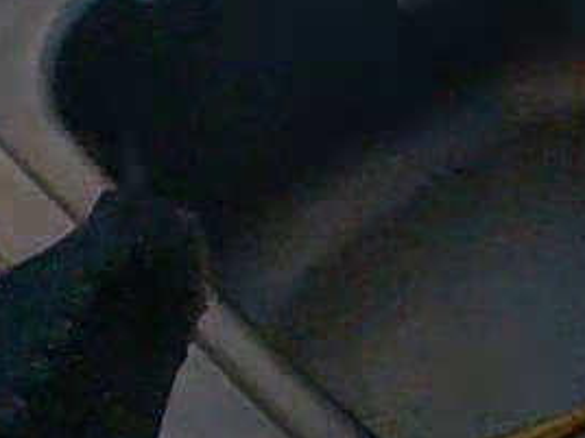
Depth estimate for the spot at pixel (330, 229), please. [centimeters] Tell me briefly.
43.7 cm or so.
Tell me the distance between the camera and the spot at pixel (51, 138). [centimeters] Tell me briefly.
Depth: 24.3 cm.
The spot at pixel (243, 384) closer than the spot at pixel (114, 258)? Answer yes or no.
no
How far is the spot at pixel (324, 225) from where the picture was taken (centimeters)? Tell me briefly.
Close to 43.7 cm.
What is the depth value of the spot at pixel (562, 184) (centimeters)? Tell me briefly.
I'd say 44.4 cm.
Please tell me the depth of the spot at pixel (470, 325) as seen from the camera. [centimeters] Tell me briefly.
Roughly 39.5 cm.
Not the pixel distance, the real one: how far is the spot at pixel (51, 138) from the spot at pixel (470, 325) (centimeters)? Tell me briefly.
I'd say 22.0 cm.
